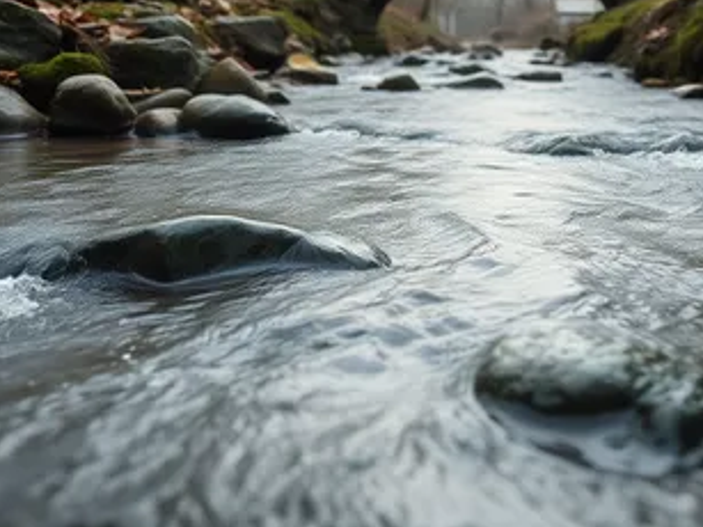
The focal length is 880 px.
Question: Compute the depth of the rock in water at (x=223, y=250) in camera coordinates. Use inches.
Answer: 72.3in

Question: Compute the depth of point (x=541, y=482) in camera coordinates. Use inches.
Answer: 49.3in

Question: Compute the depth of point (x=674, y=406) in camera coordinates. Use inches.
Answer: 51.8in

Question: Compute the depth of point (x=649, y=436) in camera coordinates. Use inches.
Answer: 51.2in

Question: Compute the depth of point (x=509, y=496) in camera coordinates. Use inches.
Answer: 48.6in

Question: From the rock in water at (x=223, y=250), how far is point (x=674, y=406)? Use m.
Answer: 0.963m

